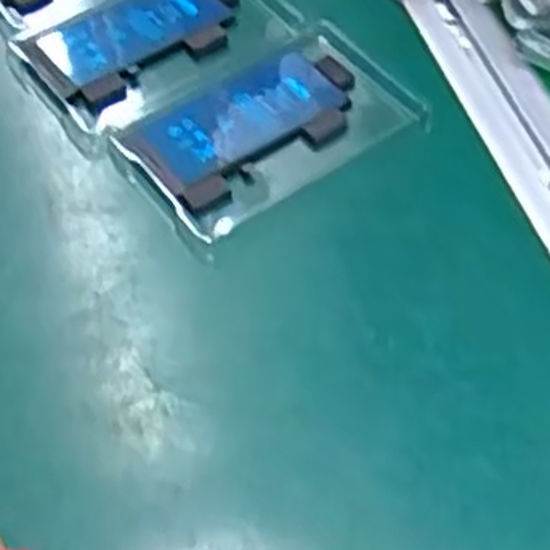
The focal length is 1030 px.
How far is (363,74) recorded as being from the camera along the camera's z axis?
0.476 meters

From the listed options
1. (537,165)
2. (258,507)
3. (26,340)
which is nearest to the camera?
(258,507)

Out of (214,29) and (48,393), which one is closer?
(48,393)

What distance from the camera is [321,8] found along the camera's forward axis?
19.78 inches

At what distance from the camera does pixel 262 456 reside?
0.377 m

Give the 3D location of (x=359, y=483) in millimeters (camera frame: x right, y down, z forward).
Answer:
(30, 74, 371)

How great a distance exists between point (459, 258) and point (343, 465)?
101 millimetres

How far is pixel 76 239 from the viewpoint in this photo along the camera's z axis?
0.428 m

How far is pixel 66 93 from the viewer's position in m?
0.471

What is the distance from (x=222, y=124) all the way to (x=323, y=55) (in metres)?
0.063

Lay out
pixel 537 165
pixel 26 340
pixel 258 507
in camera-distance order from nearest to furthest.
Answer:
pixel 258 507 → pixel 26 340 → pixel 537 165

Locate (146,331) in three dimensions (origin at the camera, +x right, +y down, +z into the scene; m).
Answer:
(-0.051, 0.022, 0.405)

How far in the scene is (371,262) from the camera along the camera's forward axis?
417mm

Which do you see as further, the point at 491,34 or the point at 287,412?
the point at 491,34

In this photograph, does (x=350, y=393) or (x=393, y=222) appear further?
(x=393, y=222)

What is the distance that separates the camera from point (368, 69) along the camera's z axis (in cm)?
47.8

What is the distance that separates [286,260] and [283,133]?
6.8 centimetres

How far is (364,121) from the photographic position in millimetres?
469

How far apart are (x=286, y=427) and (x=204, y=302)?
0.207 ft

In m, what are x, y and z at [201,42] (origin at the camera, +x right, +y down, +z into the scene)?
(-0.036, -0.112, 0.489)

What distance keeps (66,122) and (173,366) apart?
0.450 feet

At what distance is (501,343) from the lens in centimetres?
40.1
